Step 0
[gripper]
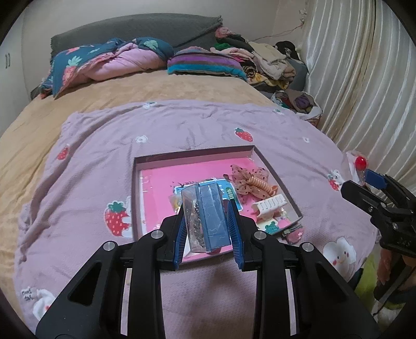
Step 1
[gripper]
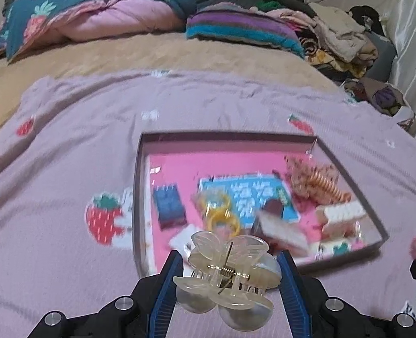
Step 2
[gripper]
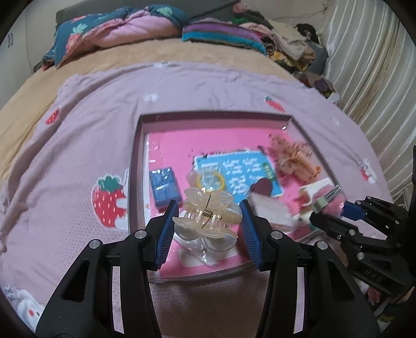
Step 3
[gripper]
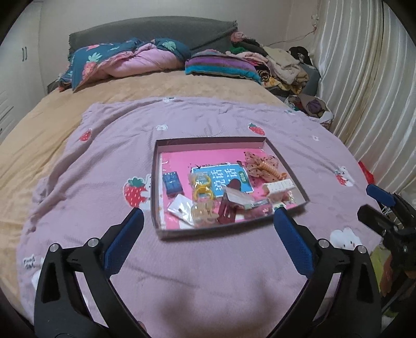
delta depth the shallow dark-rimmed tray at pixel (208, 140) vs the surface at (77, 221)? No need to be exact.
Seen from the camera, the shallow dark-rimmed tray at pixel (208, 140) lies further off than the surface at (77, 221) by about 7 inches.
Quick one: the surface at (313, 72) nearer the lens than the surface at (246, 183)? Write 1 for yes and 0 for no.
0
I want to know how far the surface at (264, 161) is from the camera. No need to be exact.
From the lens, the surface at (264, 161) is about 13 inches away.
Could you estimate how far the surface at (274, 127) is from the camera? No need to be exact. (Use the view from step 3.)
Seen from the camera, the surface at (274, 127) lies at a depth of 22 inches.
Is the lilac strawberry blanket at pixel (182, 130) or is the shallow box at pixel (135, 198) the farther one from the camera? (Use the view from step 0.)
Of the lilac strawberry blanket at pixel (182, 130) and the shallow box at pixel (135, 198), the more distant from the viewpoint is the lilac strawberry blanket.
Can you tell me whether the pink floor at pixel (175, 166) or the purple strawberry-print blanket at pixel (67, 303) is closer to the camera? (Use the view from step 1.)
Between the pink floor at pixel (175, 166) and the purple strawberry-print blanket at pixel (67, 303), the one closer to the camera is the purple strawberry-print blanket.
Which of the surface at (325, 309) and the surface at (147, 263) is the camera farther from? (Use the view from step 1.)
In terms of distance to the camera, between the surface at (325, 309) and the surface at (147, 263) the larger belongs to the surface at (147, 263).
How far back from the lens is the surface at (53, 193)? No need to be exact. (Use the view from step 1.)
The camera sees the surface at (53, 193) at a depth of 11 inches.
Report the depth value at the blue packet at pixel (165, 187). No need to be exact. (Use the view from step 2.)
The camera is separated from the blue packet at pixel (165, 187) by 7 inches.
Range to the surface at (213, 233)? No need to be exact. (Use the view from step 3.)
The camera is separated from the surface at (213, 233) by 10 inches.
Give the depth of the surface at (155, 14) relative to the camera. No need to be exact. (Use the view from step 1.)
The surface at (155, 14) has a depth from the camera of 40 inches.
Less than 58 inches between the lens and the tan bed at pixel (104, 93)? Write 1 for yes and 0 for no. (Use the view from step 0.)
1
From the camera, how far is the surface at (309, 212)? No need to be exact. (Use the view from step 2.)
The depth at the surface at (309, 212) is 8 inches.
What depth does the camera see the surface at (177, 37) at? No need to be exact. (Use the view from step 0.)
The distance from the camera to the surface at (177, 37) comes out to 55 inches.
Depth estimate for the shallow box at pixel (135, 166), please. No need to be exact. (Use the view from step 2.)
The distance between the lens and the shallow box at pixel (135, 166) is 7 inches.
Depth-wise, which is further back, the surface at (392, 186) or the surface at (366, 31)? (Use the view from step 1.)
Between the surface at (392, 186) and the surface at (366, 31), the one lying at greater depth is the surface at (366, 31).
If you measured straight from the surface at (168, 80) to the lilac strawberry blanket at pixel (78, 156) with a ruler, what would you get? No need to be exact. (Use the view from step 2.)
The surface at (168, 80) and the lilac strawberry blanket at pixel (78, 156) sit about 11 inches from each other.
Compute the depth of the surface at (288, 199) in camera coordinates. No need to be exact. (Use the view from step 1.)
The surface at (288, 199) is at a depth of 13 inches.
